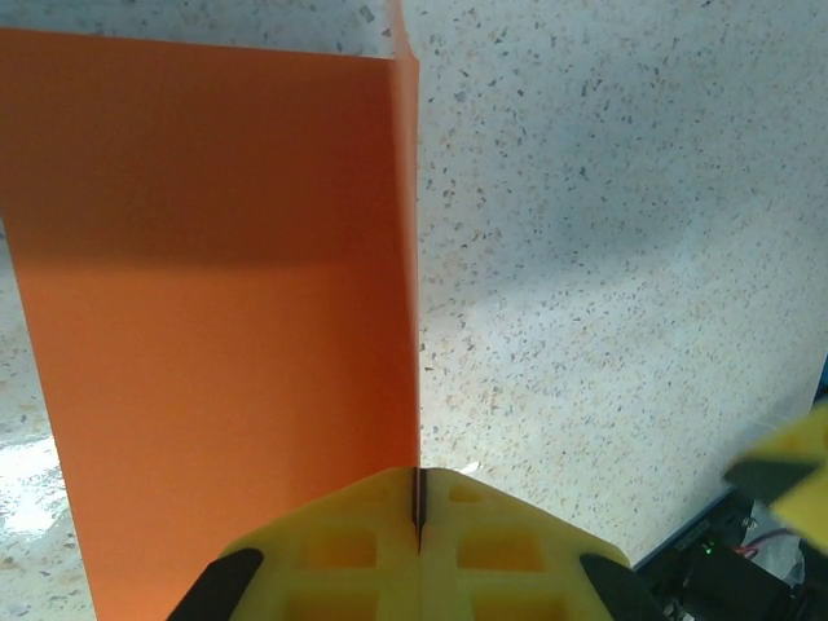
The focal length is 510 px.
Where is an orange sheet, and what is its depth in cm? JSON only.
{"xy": [208, 201], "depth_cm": 12.9}
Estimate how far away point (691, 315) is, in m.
0.30
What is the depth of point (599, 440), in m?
0.28
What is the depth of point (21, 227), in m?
0.11
